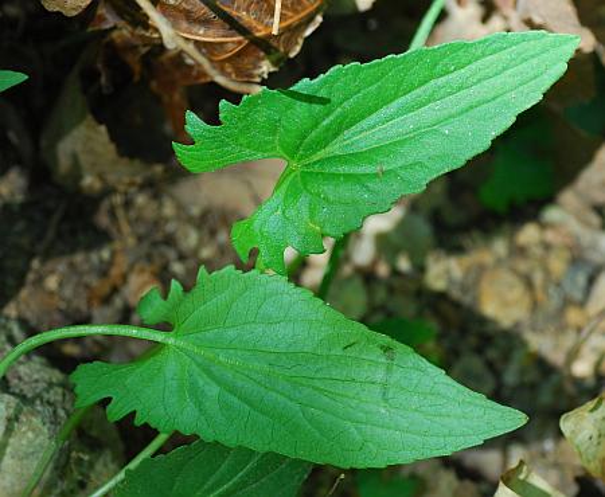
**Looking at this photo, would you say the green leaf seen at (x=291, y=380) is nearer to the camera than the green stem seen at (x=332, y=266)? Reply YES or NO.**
YES

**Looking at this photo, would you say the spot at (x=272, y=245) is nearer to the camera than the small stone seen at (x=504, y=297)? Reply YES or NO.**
YES

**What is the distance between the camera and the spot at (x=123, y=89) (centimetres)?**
21.4 centimetres

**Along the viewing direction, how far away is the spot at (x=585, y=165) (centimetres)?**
25.6 centimetres

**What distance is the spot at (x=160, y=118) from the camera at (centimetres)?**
22.2 centimetres

